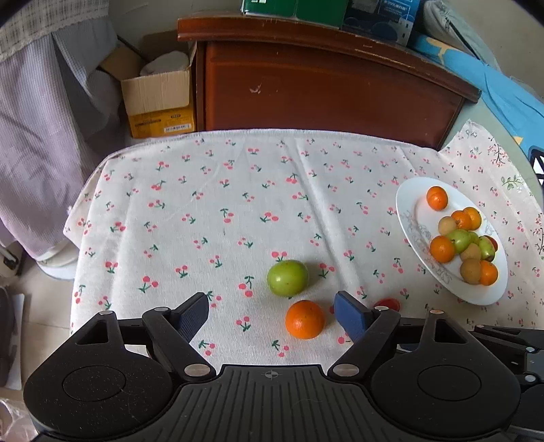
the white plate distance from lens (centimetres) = 27.6
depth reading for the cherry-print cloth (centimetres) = 23.2
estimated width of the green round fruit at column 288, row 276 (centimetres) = 3.2
